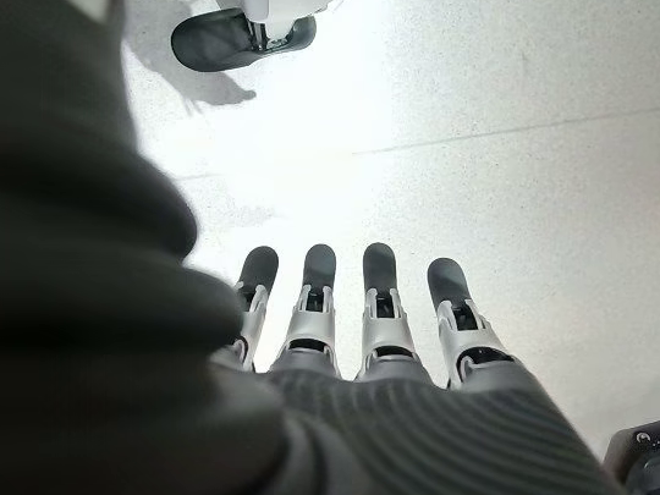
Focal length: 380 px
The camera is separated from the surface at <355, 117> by 52.8 centimeters.
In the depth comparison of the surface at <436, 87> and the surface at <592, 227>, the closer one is the surface at <436, 87>.
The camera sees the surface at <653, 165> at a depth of 62.9 centimeters.
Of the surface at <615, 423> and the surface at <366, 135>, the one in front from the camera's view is the surface at <366, 135>.
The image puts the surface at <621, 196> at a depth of 64.4 centimeters.
